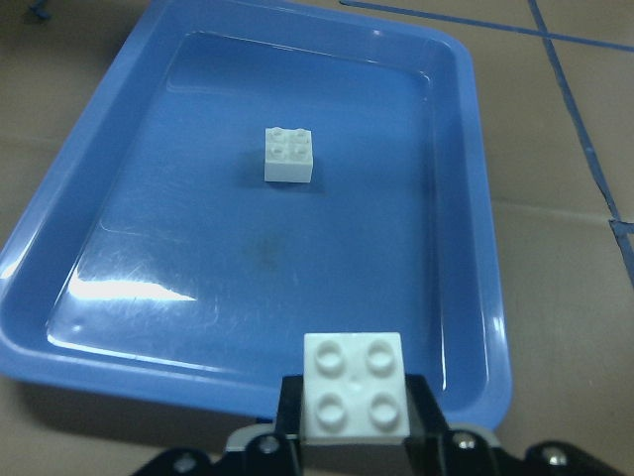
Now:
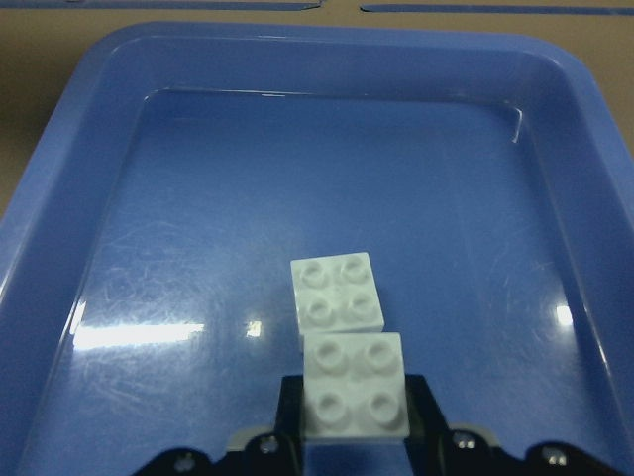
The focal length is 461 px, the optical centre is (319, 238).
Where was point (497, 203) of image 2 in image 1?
[399, 127]
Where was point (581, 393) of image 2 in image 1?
[418, 223]
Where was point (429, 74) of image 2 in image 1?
[372, 46]
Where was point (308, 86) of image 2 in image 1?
[293, 43]
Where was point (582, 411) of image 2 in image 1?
[417, 231]
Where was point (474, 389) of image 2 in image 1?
[358, 212]
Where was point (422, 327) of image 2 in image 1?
[336, 181]
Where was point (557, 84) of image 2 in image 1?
[449, 62]
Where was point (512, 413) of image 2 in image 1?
[377, 225]
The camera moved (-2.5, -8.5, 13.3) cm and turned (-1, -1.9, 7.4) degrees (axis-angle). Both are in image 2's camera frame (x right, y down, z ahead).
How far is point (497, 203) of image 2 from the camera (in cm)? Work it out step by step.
In image 1: (399, 127)
Lens distortion: small
Without the rotation = (399, 127) rotated by (1, 1.9, -7.4) degrees = (400, 107)
Parallax in x = 400 - 497 = -97 px
Pixels from centre = 400 - 319 = 81 px
Depth = (focal length * move right - pixels from centre * move ahead) / parallax = (461 * (-2.5) - 81 * 13.3) / (-97) = (-1152.5 - 1077.3) / (-97) = -2229.8 / (-97) = 23.0 cm
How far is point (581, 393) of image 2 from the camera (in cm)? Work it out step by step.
In image 1: (418, 223)
Lens distortion: small
Without the rotation = (418, 223) rotated by (1, 1.9, -7.4) degrees = (431, 201)
Parallax in y = 201 - 393 = -192 px
Pixels from centre = 201 - 238 = -37 px
Depth = (focal length * move down - pixels from centre * move ahead) / parallax = (461 * (-8.5) - (-37) * 13.3) / (-192) = (-3918.5 - (-492.1)) / (-192) = -3426.4 / (-192) = 17.8 cm
